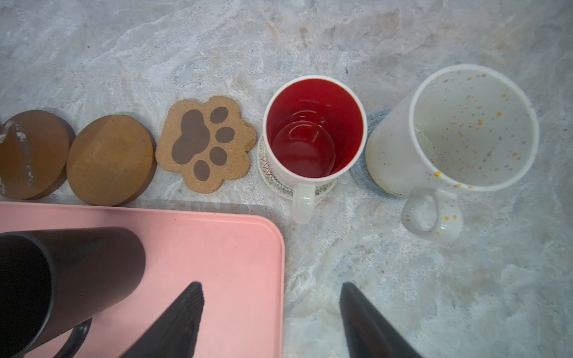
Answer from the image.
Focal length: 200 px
So if I just push forward from here, do I pass within 5 cm of the pink tray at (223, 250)?
A: Yes
B: No
Answer:
B
The paw-print coaster at (207, 139) is on the left or the right of the end effector?
A: right
B: left
Answer:
B
Gripper-to-speckled cream mug alignment offset, please.
A: right 18.6 cm and up 2.8 cm
B: right 18.6 cm and down 2.8 cm
C: left 18.6 cm and up 2.8 cm
D: left 18.6 cm and down 2.8 cm
Answer:
A
Does aligning the hand with the black cup involve moving right?
A: No
B: Yes
Answer:
A
